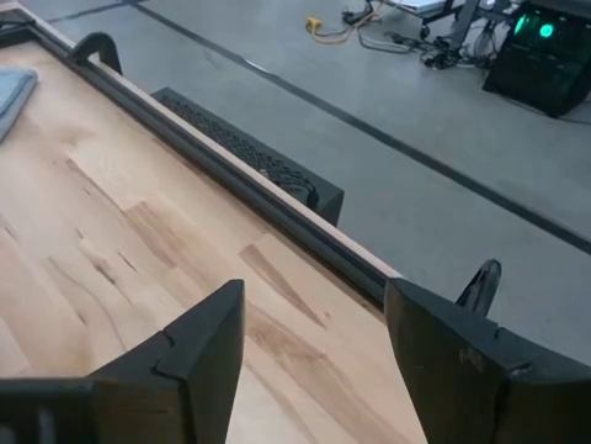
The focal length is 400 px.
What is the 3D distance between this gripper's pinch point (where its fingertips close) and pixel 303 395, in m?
0.21

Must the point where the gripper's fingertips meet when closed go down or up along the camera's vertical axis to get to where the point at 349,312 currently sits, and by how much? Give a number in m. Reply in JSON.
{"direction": "down", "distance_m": 0.057}

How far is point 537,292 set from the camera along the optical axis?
146.0 centimetres

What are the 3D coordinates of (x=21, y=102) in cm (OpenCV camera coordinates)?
(-35.0, -15.2, 49.0)

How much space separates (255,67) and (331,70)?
1.548 ft

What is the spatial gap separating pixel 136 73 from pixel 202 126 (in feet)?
5.31

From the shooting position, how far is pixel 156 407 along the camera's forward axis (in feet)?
0.16

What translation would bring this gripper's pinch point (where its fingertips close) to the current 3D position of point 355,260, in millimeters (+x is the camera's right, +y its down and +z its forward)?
(47, 15, 248)

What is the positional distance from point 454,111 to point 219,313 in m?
2.46

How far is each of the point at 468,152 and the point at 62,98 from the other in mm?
1906

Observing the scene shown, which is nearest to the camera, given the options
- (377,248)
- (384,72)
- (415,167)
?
(377,248)

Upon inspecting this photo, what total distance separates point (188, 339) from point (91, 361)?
0.27m

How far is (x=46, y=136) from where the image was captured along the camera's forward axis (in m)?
0.46

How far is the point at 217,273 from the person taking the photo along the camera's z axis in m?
0.35

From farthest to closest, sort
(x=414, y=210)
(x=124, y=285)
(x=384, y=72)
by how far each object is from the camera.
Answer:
(x=384, y=72) > (x=414, y=210) > (x=124, y=285)

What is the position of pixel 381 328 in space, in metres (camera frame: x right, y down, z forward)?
(0.070, 0.088, 0.331)

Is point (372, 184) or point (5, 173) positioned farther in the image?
point (372, 184)

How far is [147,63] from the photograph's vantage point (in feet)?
7.73

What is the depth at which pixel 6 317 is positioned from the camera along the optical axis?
0.999ft

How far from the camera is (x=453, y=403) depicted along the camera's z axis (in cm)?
7.3

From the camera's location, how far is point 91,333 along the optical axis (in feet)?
0.99

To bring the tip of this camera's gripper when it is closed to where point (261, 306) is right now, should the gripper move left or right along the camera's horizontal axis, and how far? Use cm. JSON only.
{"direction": "left", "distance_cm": 3.4}

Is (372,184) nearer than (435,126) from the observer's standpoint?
Yes

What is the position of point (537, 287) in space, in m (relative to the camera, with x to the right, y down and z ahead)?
(0.873, 0.238, 1.473)

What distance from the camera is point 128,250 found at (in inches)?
14.19

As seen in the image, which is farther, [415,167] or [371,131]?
[371,131]

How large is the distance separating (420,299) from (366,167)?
1823 millimetres
